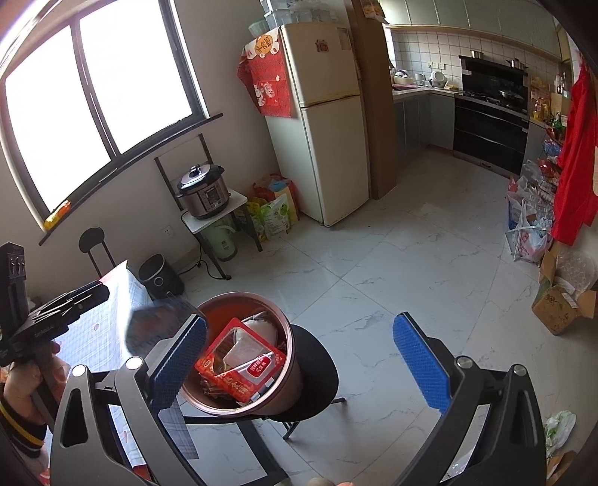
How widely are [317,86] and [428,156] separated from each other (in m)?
1.85

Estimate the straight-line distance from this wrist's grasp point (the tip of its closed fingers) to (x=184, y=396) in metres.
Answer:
0.36

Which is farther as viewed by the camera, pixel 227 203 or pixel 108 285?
pixel 227 203

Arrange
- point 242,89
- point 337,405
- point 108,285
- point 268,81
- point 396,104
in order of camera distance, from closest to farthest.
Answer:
1. point 108,285
2. point 337,405
3. point 268,81
4. point 242,89
5. point 396,104

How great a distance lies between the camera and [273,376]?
0.38 m

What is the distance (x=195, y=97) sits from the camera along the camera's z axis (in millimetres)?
1259

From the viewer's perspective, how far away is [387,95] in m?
1.29

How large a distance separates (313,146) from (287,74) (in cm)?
44.4

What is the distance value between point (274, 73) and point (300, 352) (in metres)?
1.35

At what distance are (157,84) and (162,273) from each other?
1.31 metres

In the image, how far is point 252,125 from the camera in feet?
4.92

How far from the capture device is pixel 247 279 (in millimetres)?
1448

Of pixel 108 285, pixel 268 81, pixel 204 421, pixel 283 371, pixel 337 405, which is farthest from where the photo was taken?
pixel 268 81

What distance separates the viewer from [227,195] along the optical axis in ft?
4.27

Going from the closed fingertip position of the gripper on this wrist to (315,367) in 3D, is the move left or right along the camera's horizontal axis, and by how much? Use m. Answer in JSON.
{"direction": "right", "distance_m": 0.047}

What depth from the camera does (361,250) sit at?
1424 mm

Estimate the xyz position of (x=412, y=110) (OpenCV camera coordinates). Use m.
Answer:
(1.173, -1.409, 1.832)

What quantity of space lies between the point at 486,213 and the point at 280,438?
2051mm

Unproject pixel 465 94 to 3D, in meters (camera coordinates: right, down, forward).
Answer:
(1.858, -1.709, 1.589)

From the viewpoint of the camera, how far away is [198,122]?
4.390 feet

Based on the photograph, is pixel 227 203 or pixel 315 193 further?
pixel 315 193

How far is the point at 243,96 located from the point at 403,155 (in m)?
1.61

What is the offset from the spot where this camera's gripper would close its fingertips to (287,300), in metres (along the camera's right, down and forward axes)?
(-0.055, 0.252, 1.141)

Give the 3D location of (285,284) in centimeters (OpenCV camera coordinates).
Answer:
(-7.3, 21.0, 135.6)

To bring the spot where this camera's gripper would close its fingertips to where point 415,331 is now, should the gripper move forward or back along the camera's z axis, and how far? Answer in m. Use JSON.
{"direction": "back", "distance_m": 0.042}

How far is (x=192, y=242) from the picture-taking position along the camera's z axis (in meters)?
1.64

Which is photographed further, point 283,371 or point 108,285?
point 108,285
